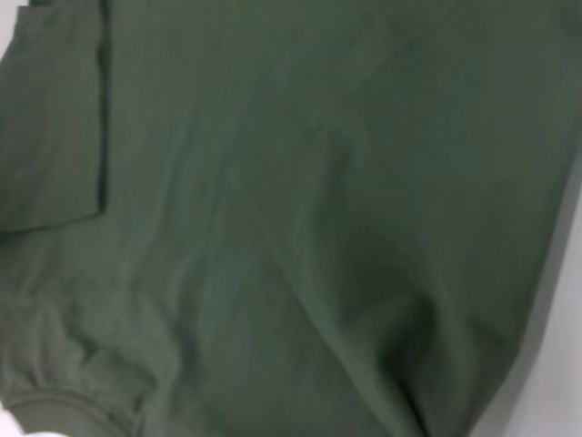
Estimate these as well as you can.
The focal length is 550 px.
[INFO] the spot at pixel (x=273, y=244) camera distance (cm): 28.6
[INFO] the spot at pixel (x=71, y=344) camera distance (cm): 36.1
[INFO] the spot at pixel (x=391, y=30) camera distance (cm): 27.2
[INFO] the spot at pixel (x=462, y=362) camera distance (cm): 21.8
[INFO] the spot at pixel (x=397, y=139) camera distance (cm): 25.7
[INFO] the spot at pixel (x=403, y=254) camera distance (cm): 24.2
